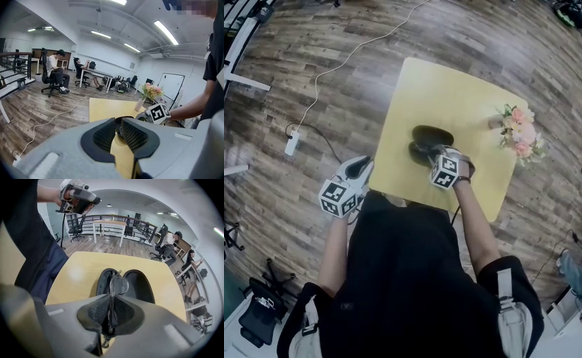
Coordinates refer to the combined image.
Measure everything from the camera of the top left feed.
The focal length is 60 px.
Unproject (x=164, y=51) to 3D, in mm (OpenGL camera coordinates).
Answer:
(3015, 2279, -2395)

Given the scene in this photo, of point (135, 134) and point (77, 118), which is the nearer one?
point (135, 134)

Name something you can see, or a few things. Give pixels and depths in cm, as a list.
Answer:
- flowers (150, 92): 42.2 cm

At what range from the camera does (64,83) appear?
1.796 metres

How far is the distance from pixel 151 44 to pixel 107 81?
3.848 m

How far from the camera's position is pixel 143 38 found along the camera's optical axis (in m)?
2.821

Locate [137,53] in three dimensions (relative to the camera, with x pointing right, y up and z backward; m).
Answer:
(2.370, 3.387, -4.796)

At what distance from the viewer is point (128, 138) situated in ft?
0.275

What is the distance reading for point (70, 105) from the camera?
1353 mm

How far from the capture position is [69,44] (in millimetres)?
3805

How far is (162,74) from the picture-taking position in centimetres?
233.3

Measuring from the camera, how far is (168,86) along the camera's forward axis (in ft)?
5.981

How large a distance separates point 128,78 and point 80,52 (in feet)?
15.785

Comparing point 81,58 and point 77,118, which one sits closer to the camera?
point 77,118

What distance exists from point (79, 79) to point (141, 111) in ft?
11.450

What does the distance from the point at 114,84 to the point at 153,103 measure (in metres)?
2.677

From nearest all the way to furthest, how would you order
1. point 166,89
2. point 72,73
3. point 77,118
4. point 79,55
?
point 77,118 → point 166,89 → point 72,73 → point 79,55

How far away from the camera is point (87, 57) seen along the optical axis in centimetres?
460.5
